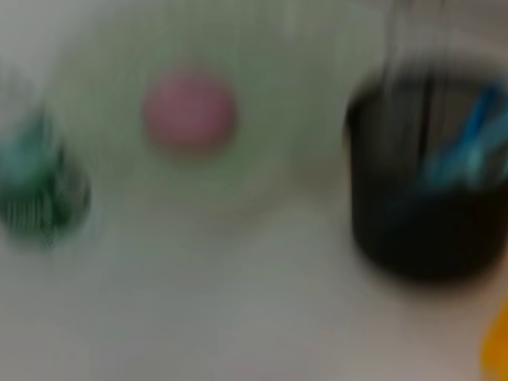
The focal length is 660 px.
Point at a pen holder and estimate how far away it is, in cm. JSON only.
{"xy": [427, 200], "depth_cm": 31.0}
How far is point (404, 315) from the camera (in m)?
0.345
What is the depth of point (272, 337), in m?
0.351
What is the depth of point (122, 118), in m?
0.481
